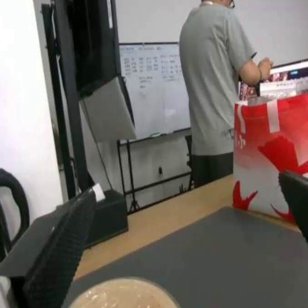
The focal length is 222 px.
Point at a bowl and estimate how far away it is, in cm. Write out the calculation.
Position in the image: (125, 305)
Endpoints: (72, 303), (175, 303)
Size in pixels = 175 - 72 = 103 px
True size: about 17.2 cm
Distance from the camera = focal length * true size / size in pixels = 222 * 17.2 / 103 = 37.1 cm
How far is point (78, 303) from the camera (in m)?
0.37
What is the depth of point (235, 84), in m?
1.31
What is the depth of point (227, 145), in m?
1.24
